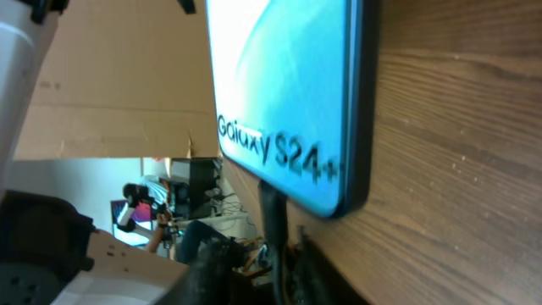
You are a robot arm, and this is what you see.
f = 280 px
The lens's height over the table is 25 cm.
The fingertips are 21 cm off the table.
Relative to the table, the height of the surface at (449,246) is 0 cm.
